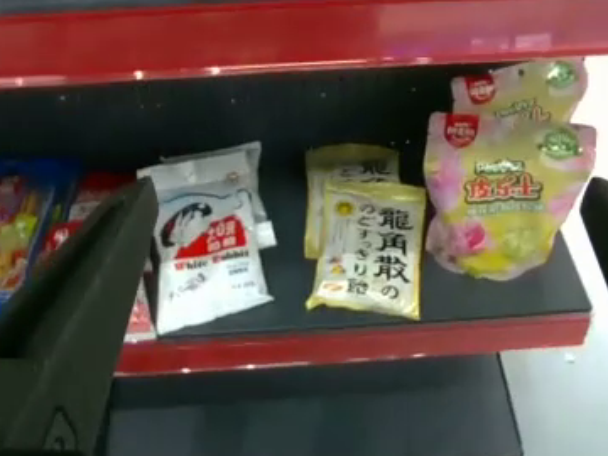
Is the spot at 487,232 more distant from the camera than 400 mm? Reply YES or NO.
YES.
Guess how far the spot at 568,137 is from the lens. Use mm. No need to be exact. Digits only.
556
what depth is the spot at 223,98 at
Use mm. No need to be exact. Digits only.
753
Please tell me the depth of the spot at 34,53 as seen from the camera. Use mm. No need to be exact. Digits only.
323
Looking at this photo, what's the depth of the spot at 575,70 in mm? No need to be exact. Digits only.
620
what is distance of the spot at 348,374 to the camera
Use mm. No need to be exact. Digits only.
1040
Does the spot at 196,380 lie beyond 730 mm of the camera? Reply YES or NO.
YES.
